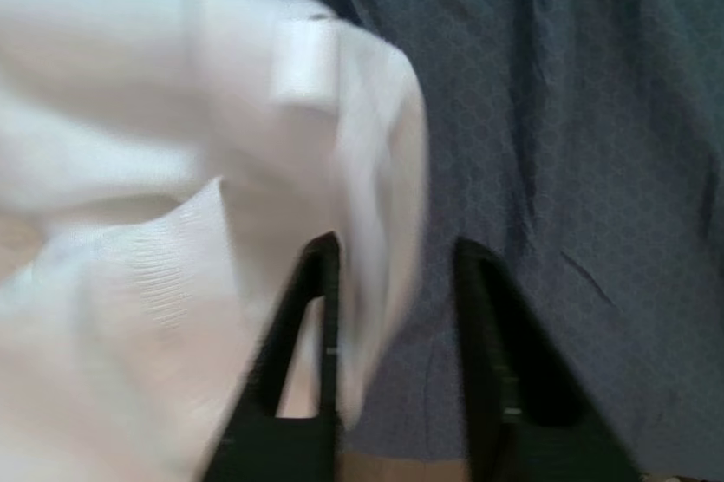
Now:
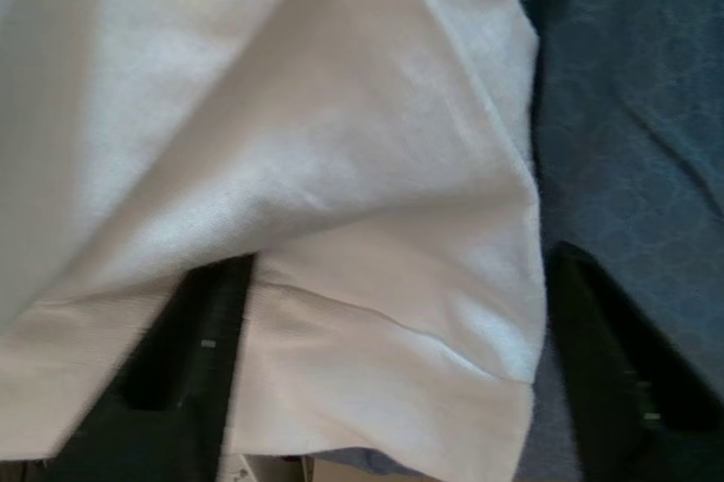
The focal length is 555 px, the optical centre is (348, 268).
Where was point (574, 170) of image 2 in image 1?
[551, 268]
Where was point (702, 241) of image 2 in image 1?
[611, 299]
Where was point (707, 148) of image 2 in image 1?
[606, 257]
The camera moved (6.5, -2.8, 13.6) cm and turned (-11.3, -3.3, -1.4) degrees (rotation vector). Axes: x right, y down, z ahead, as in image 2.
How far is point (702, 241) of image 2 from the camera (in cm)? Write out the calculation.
Match in image 1: (611, 299)
Lens distortion: small
With the camera's turn undone = (611, 299) rotated by (11.3, 3.3, 1.4) degrees = (654, 195)
Parallax in x = 654 − 702 = -48 px
Pixels from centre = 654 − 348 = 306 px
Depth = (focal length × move right − pixels from centre × move ahead) ÷ parallax = (555 × 6.5 − 306 × 13.6) ÷ (-48) = (3607.5 − 4161.6) ÷ (-48) = -554.1 ÷ (-48) = 11.5 cm
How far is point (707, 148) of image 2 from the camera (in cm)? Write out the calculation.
Match in image 1: (606, 257)
Lens distortion: small
With the camera's turn undone = (606, 257) rotated by (11.3, 3.3, 1.4) degrees = (654, 151)
Parallax in x = 654 − 707 = -53 px
Pixels from centre = 654 − 348 = 306 px
Depth = (focal length × move right − pixels from centre × move ahead) ÷ parallax = (555 × 6.5 − 306 × 13.6) ÷ (-53) = (3607.5 − 4161.6) ÷ (-53) = -554.1 ÷ (-53) = 10.5 cm
